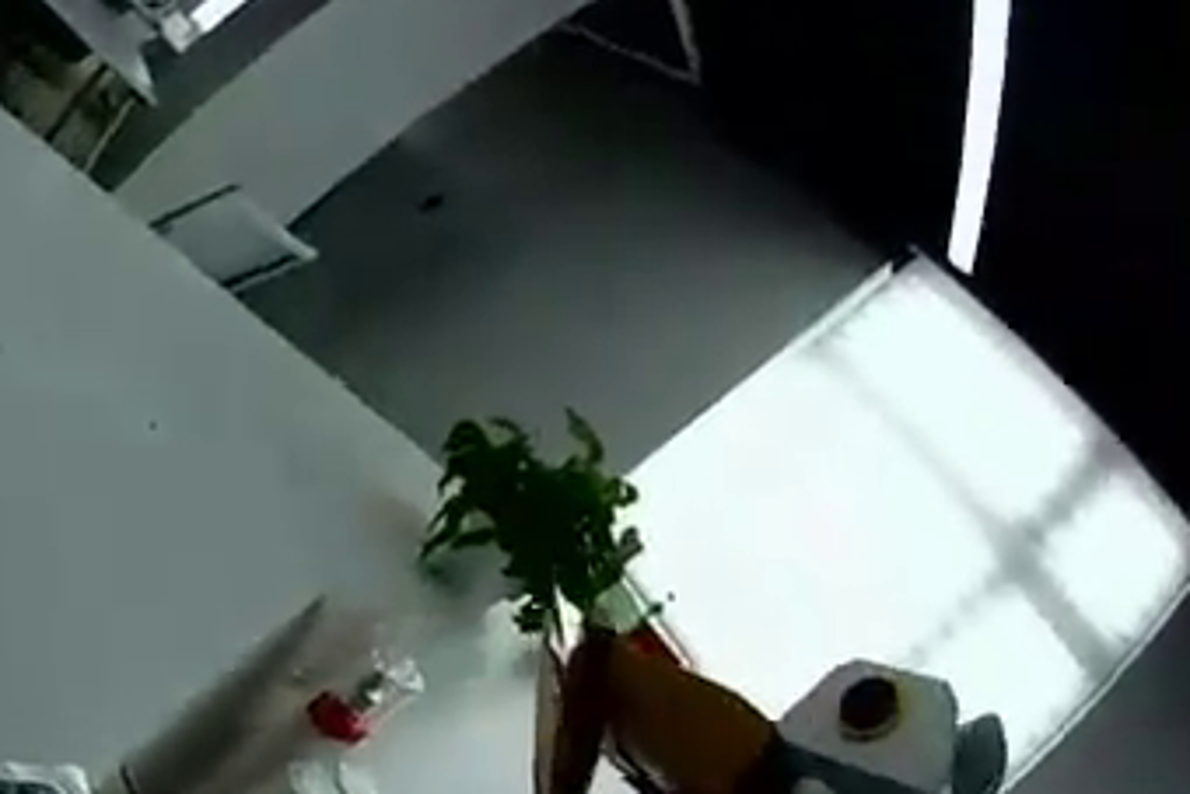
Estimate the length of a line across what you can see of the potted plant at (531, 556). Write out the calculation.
Real span ≈ 33.1 cm
Endpoints: (525, 430), (535, 629)
Span in pixels = sqrt((535 - 525)^2 + (629 - 430)^2) = 199 px
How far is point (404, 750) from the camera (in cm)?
66.5
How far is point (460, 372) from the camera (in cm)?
313.2
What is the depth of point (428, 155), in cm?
359.1
